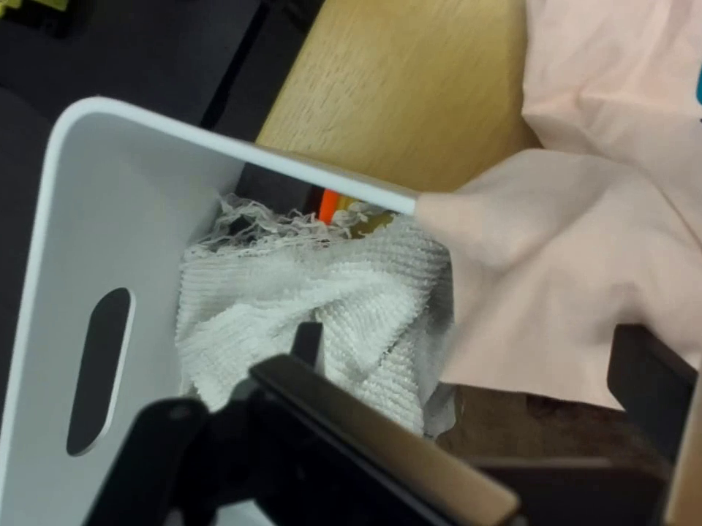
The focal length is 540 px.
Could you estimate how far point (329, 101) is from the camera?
Approx. 345 millimetres.

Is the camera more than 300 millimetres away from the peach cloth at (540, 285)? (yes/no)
No.

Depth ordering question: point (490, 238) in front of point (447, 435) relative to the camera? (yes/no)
Yes.

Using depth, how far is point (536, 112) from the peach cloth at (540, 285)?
Approx. 168 millimetres.

